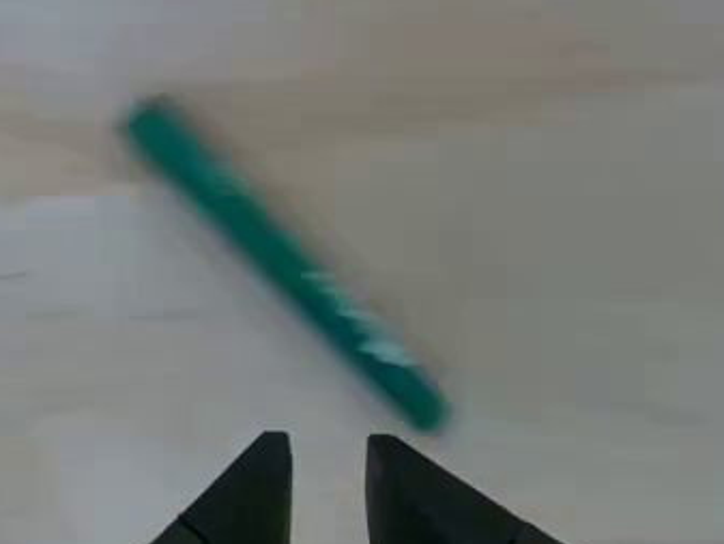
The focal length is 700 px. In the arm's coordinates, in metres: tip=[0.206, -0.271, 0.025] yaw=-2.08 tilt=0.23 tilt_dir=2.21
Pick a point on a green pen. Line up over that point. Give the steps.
Green pen: at (284, 263)
Spot straight below the gripper: (339, 378)
Error right in the picture ≈ -0.010 m
Error up in the picture ≈ 0.024 m
Picture right, in the arm's axes = (cos(yaw), sin(yaw)) = (cos(-2.08), sin(-2.08)) = (-0.487, -0.873)
Picture up, in the arm's axes = (-sin(yaw), cos(yaw)) = (0.873, -0.487)
Move = error right × picture right + error up × picture up = -0.010 × (-0.487, -0.873) + 0.024 × (0.873, -0.487) = (0.026, -0.003) m
Target = tip + move = (0.206, -0.271) + (0.026, -0.003) = (0.232, -0.274) m
Length of the move = √(0.026² + (-0.003)²) = 0.026 m
Already lined up (within 0.02 m)? 0.026 ≥ 0.02, so no
